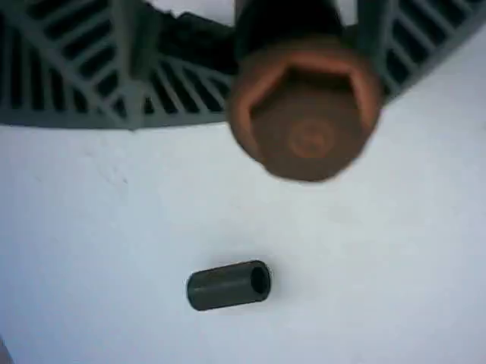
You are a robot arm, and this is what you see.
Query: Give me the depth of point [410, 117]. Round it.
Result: Around 30 centimetres.
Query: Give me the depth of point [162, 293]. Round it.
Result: Around 24 centimetres.
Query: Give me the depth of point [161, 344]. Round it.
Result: Around 22 centimetres.
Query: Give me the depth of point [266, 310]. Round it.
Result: Around 25 centimetres.
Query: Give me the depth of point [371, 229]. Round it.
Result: Around 31 centimetres.
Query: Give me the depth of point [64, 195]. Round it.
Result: Around 25 centimetres.
